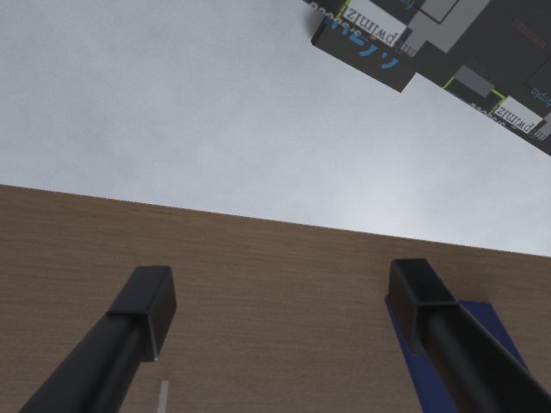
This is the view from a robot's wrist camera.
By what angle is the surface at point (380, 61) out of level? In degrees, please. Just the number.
0
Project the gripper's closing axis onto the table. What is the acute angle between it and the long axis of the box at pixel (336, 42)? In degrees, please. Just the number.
30
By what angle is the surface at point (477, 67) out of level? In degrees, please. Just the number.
0
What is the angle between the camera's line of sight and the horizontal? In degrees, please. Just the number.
48
